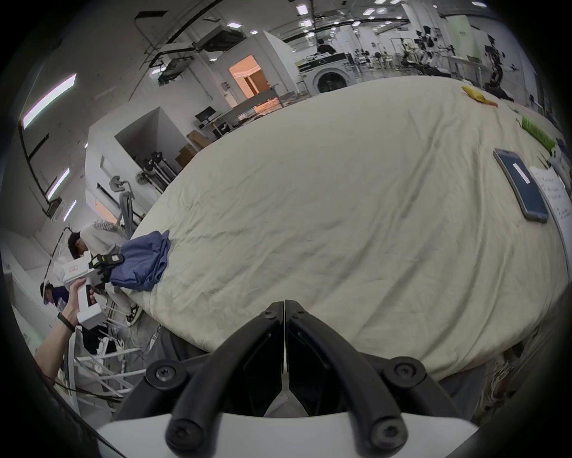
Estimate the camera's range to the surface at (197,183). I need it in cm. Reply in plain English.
The camera sees the surface at (197,183) at a depth of 60cm.
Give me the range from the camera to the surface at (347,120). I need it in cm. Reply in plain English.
Looking through the camera, the surface at (347,120) is about 37cm away.
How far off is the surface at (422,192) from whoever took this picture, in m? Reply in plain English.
The camera is separated from the surface at (422,192) by 0.17m.
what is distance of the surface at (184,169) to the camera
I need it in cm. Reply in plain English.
From the lens, the surface at (184,169) is about 102cm away.
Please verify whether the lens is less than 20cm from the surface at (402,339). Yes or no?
yes
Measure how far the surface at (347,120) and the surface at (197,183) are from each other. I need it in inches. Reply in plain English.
The distance of the surface at (347,120) from the surface at (197,183) is about 23in.
